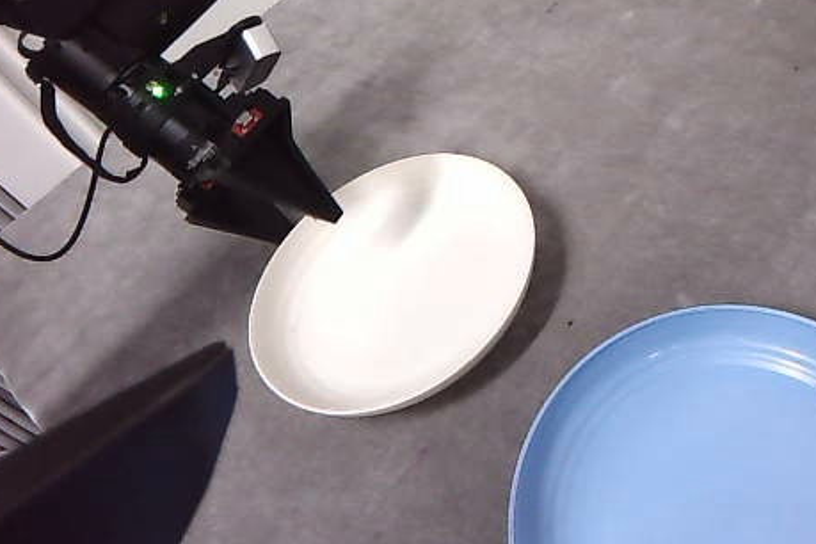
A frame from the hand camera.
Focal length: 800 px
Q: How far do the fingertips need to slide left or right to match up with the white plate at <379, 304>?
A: Left by 98 mm
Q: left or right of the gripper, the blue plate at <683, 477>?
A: Right
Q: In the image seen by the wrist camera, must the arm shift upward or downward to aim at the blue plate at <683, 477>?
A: Down
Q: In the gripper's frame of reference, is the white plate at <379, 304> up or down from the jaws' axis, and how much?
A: Down by 198 mm
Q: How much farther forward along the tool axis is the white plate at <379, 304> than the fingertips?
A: 353 mm
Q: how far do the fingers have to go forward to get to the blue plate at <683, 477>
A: 203 mm
